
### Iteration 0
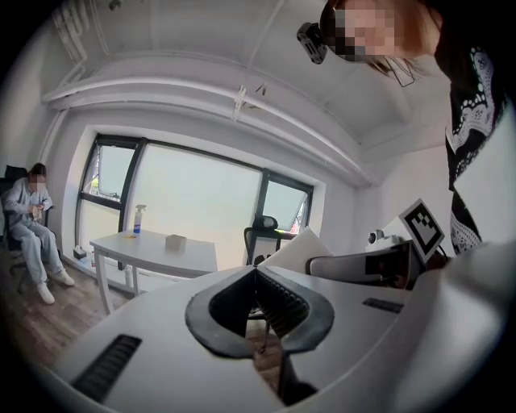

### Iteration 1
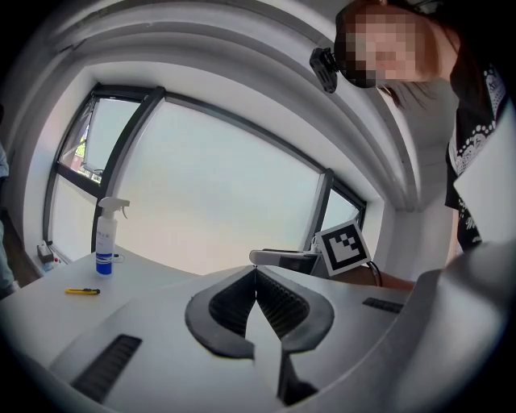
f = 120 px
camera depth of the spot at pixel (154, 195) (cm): 67
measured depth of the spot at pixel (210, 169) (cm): 80
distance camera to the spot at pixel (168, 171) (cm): 70
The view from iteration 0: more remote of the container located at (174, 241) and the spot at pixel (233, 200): spot at pixel (233, 200)
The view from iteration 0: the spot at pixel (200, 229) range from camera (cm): 139
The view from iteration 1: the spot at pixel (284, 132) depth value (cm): 81
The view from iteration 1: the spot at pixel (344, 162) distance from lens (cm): 86
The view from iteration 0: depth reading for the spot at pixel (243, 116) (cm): 97
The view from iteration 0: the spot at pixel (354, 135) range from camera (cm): 194
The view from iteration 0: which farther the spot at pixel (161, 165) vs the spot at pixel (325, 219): spot at pixel (325, 219)
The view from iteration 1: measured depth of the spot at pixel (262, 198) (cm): 93
